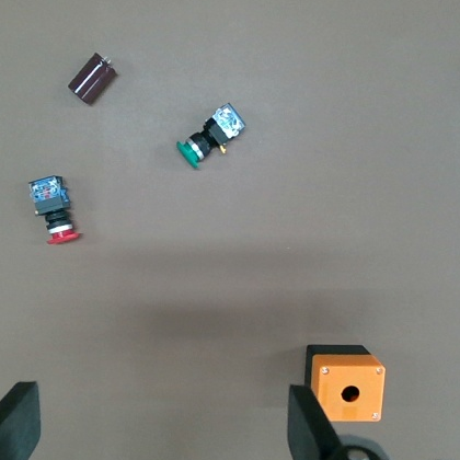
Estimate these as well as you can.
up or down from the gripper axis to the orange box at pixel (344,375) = Down.
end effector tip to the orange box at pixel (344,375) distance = 40.2 cm.
